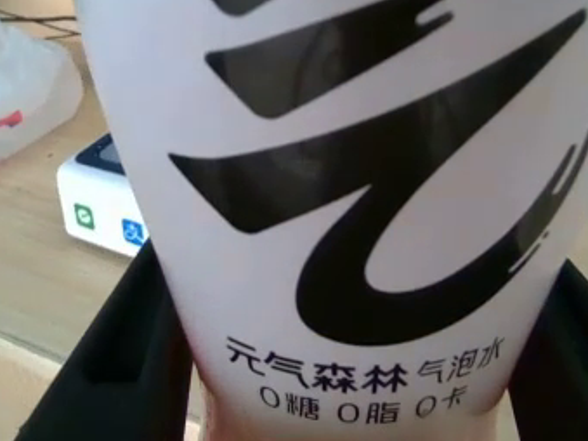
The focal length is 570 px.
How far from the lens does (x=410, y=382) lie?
0.252 feet

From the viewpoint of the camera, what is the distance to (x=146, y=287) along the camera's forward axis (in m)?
0.095

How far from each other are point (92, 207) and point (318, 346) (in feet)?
1.090

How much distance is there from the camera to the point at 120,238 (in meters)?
0.371

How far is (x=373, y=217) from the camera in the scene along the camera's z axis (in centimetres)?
6.1

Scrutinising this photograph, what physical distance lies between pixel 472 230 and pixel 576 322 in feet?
0.126

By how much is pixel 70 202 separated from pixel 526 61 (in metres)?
0.377

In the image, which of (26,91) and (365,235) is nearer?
(365,235)

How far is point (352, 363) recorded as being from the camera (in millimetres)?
74

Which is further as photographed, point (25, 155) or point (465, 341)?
point (25, 155)

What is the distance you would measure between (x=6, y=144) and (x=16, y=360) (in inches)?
9.73

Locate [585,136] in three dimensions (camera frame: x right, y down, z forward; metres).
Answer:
(0.032, -0.009, 0.061)

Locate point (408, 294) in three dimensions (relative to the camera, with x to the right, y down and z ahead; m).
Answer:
(0.014, 0.009, 0.068)

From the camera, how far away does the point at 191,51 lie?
2.15 inches

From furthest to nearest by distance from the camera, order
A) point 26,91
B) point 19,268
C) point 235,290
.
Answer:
point 26,91 → point 19,268 → point 235,290

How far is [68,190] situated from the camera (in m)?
0.383

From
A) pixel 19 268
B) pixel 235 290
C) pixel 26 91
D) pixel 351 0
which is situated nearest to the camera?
pixel 351 0

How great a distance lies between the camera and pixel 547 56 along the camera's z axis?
0.173ft

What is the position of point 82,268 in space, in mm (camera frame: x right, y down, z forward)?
(-144, 33, 383)

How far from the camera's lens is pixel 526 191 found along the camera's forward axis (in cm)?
6.2

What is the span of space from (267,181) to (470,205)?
0.022 meters
